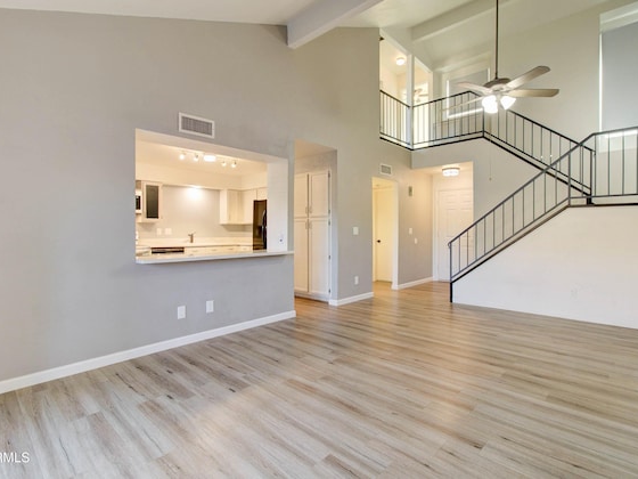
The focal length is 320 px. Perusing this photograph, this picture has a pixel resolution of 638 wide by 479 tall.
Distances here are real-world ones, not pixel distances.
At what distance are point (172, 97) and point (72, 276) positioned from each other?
78.6 inches

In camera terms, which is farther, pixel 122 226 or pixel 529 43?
pixel 529 43

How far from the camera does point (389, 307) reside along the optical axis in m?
5.42

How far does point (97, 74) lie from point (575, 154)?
7.43 metres

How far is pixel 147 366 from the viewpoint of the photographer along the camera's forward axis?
9.84 ft

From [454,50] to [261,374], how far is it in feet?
26.9

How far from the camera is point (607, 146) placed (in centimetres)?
578

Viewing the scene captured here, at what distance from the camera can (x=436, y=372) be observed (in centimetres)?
289

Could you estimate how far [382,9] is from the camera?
5.73 m

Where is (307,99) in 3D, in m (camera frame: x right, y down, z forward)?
(-0.18, -2.06, 4.78)

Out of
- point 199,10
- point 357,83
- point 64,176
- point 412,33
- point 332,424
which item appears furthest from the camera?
point 412,33

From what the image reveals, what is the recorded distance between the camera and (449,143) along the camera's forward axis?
22.4ft

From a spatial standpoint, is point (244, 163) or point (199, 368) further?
point (244, 163)

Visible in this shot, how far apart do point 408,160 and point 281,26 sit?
3958 millimetres

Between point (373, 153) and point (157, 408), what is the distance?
5250 millimetres

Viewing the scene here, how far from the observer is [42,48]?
2638 mm

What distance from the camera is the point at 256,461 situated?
175 centimetres

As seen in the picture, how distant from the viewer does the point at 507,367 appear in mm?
3000

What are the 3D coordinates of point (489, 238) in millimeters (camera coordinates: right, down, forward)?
(3457, -11, 6648)

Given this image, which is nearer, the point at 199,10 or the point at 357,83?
the point at 199,10

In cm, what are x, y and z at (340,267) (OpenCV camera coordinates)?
(36, 47, 552)

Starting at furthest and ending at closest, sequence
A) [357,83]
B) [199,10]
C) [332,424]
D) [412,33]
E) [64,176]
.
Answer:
[412,33]
[357,83]
[199,10]
[64,176]
[332,424]

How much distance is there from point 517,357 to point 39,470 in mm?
3786
